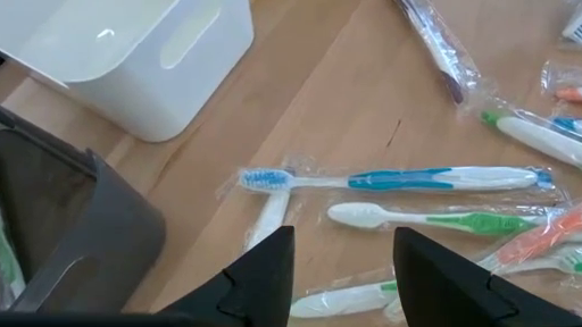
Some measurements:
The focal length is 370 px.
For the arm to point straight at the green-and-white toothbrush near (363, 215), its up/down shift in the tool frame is 35 mm down.
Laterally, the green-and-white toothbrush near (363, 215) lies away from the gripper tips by 20 mm to the right.
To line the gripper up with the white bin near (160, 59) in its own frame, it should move 96 mm to the left and 48 mm up.
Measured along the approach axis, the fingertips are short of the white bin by 124 mm.
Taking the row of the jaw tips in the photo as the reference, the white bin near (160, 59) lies above it.
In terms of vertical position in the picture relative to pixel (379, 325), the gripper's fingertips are further up.
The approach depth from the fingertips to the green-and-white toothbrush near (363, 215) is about 92 mm.
